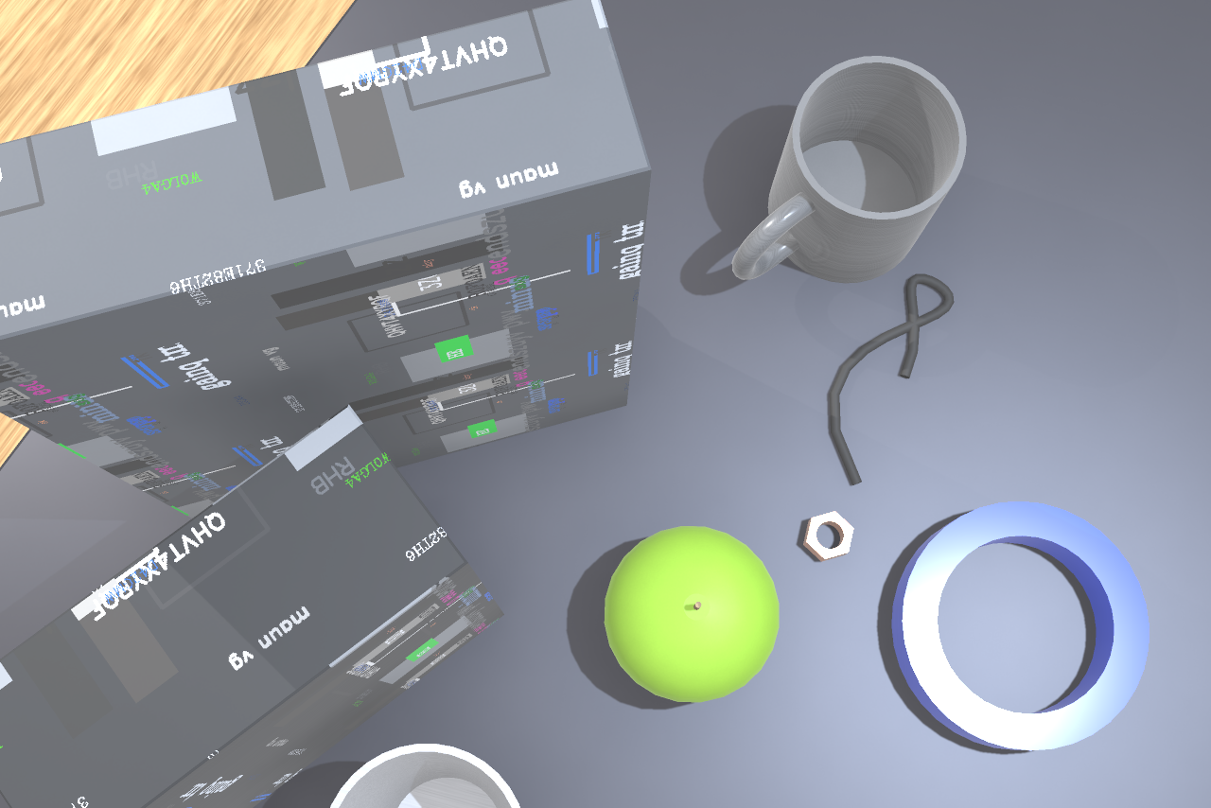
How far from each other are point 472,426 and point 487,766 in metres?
0.149

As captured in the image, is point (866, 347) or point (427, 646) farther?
point (866, 347)

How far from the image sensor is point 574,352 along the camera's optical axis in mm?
578

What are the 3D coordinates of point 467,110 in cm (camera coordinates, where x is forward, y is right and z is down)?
(41.2, -3.7, -7.9)

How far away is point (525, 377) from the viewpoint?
0.595m

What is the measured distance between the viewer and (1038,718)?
2.126 feet

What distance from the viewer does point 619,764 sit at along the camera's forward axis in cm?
66.6

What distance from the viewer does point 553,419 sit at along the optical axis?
68.5 cm

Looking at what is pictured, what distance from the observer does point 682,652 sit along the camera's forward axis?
0.613 metres

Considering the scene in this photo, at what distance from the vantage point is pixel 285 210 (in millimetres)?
405

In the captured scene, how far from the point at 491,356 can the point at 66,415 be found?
148 millimetres

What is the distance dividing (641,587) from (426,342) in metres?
0.164

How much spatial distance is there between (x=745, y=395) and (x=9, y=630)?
0.344 meters

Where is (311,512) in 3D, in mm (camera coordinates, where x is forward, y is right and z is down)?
(481, -93, 34)

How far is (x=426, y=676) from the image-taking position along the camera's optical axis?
673mm

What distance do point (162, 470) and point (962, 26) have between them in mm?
432

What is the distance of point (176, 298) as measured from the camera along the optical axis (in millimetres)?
404

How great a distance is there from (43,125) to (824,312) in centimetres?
117.4

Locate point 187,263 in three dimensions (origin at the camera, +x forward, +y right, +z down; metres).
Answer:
(0.402, -0.110, -0.037)

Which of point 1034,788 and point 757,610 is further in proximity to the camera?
point 1034,788
